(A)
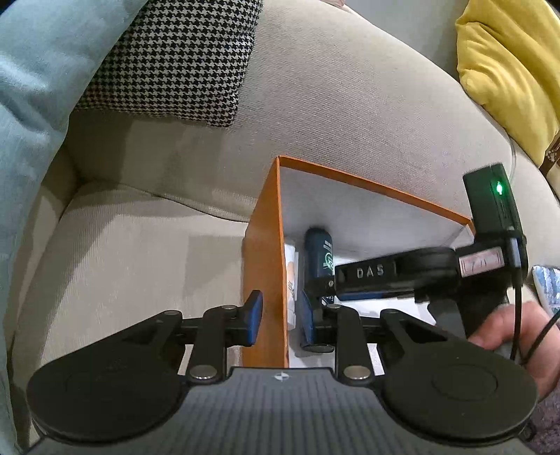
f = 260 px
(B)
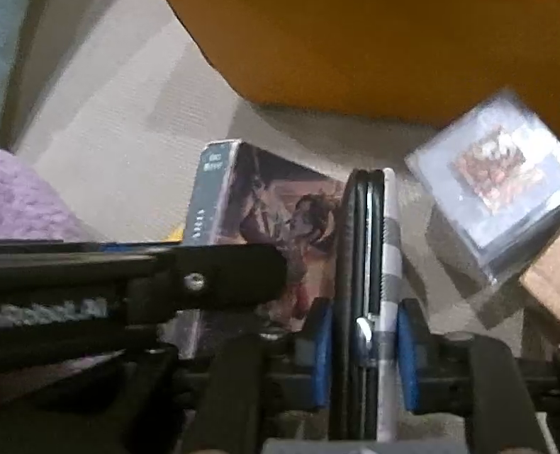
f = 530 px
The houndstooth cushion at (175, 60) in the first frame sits 6.8 in from the camera.
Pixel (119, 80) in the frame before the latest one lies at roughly 6.8 in from the camera.
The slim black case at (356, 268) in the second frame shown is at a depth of 5.3 in.
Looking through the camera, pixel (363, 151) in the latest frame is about 9.8 in away.
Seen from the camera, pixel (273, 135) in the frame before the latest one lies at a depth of 11.0 in.
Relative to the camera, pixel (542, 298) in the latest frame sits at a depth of 5.7 in.
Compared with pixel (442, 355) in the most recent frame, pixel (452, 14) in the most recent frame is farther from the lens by 2.4 in.
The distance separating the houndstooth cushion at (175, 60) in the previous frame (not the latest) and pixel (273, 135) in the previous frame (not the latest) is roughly 5.5 in.
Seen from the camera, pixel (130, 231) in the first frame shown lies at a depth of 10.0 in.
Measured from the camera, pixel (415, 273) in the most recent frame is 8.5 in away.
